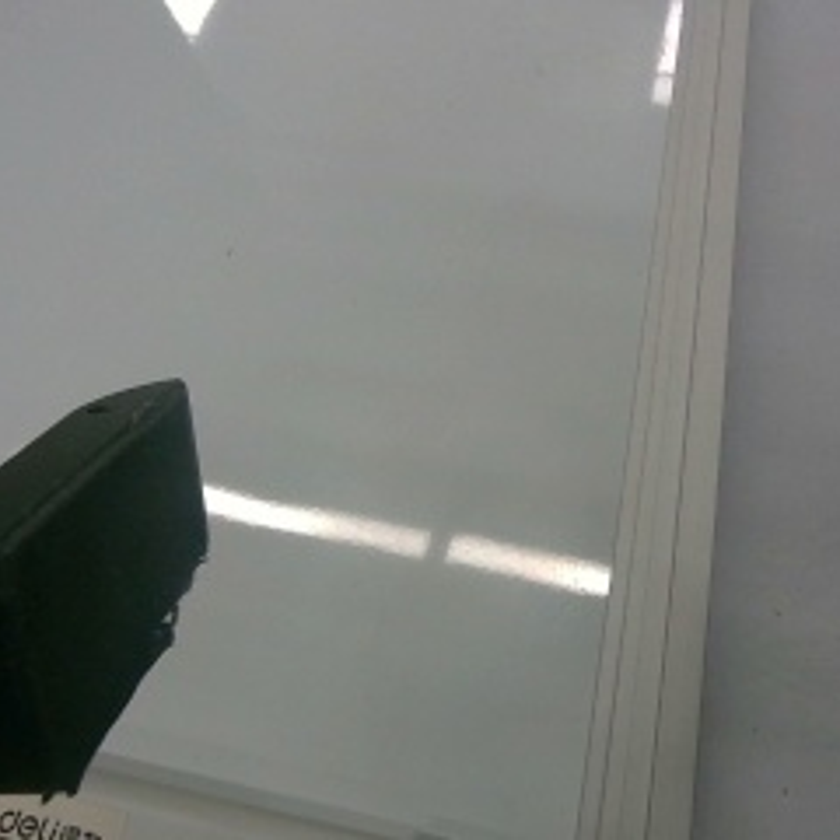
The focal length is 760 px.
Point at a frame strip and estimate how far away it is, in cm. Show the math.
Pixel: (677, 404)
Edge pixels: (632, 416), (723, 426)
Apparent span = √((723 − 632)² + (426 − 416)²) = 92 px
True span ≈ 1.7 cm
Distance from the camera = focal length × true span ÷ apparent span = 760 × 1.7 ÷ 92 = 14.0 cm
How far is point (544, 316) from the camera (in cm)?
16.6
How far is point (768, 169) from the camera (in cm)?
18.2
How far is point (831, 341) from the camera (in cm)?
16.0
